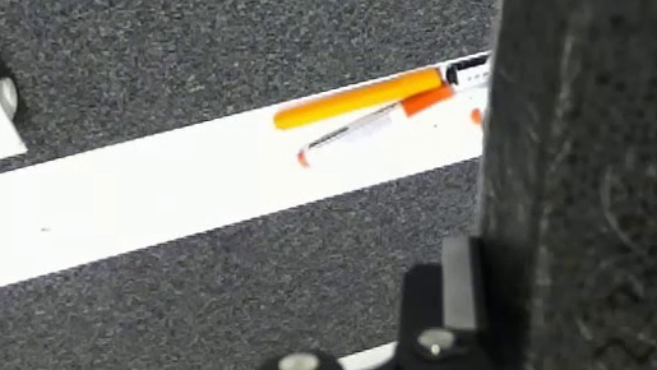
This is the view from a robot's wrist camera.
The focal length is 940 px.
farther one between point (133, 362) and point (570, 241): point (133, 362)
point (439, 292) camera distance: 0.14 m
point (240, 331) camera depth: 2.00 m
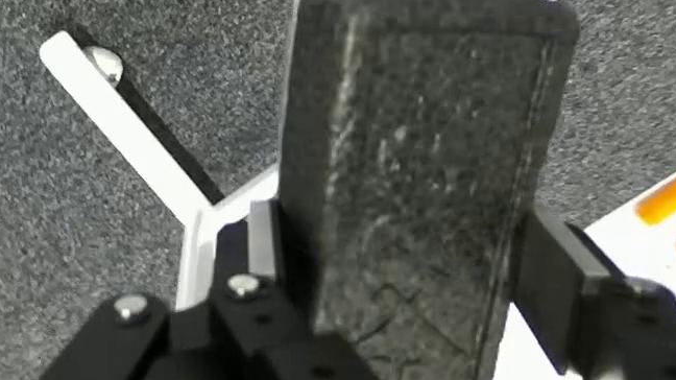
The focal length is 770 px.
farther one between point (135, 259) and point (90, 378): point (135, 259)
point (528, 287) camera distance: 0.16 m
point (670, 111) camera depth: 1.32 m
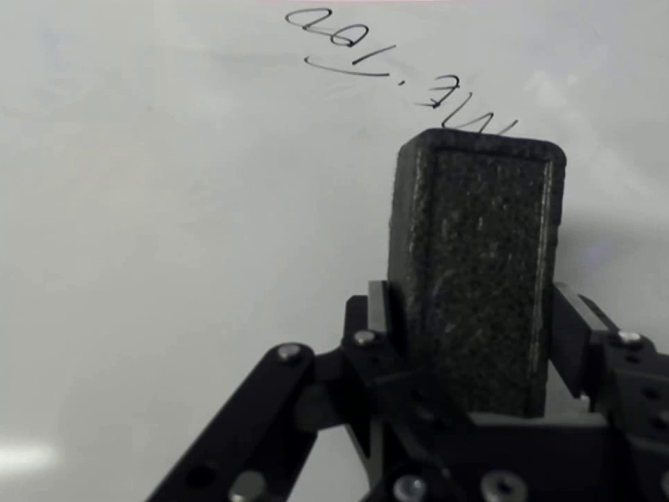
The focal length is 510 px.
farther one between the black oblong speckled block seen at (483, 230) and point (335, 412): the black oblong speckled block seen at (483, 230)
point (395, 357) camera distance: 0.12 m
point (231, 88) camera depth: 0.23 m
